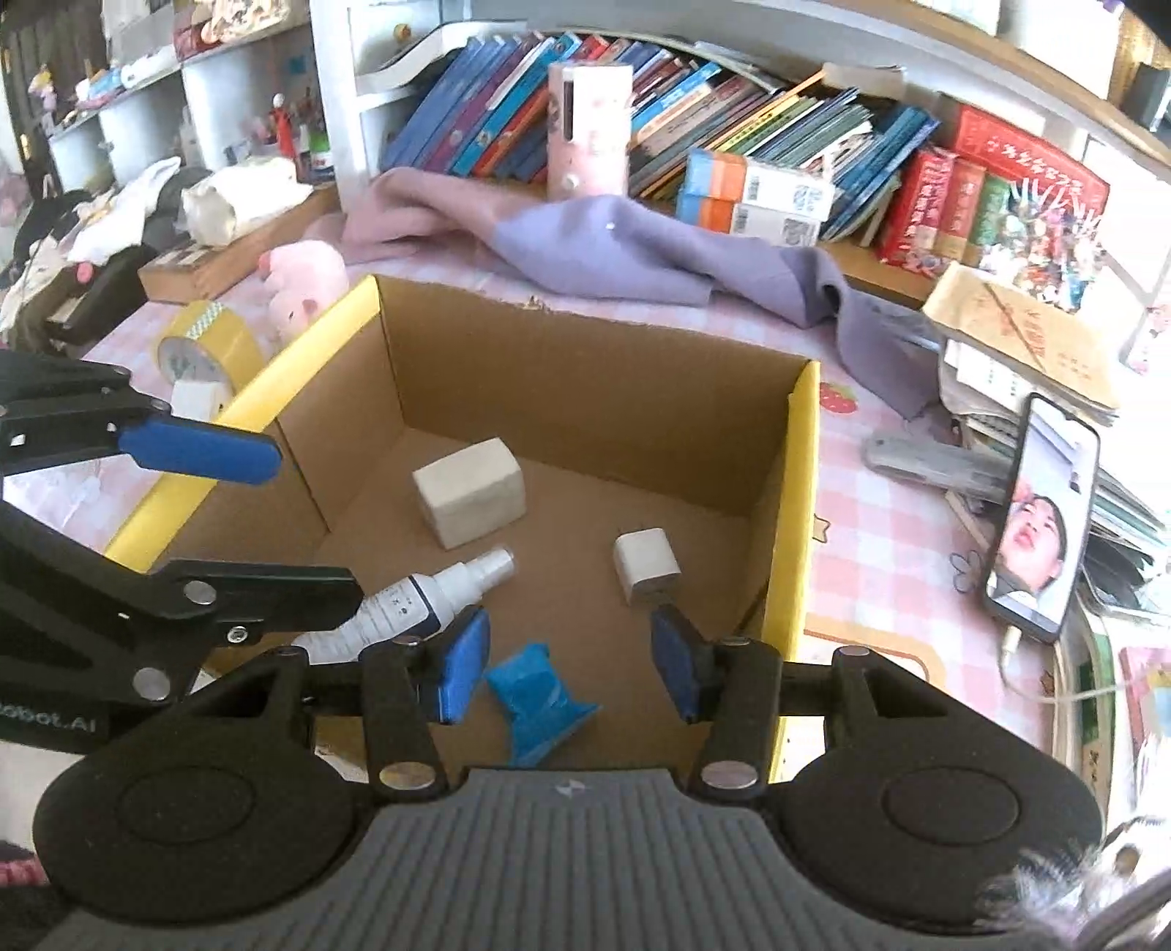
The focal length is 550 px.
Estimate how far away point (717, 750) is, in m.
0.061
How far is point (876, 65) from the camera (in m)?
0.416
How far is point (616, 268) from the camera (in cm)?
44.6
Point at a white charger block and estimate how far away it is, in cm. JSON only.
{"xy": [473, 490], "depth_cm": 27.4}
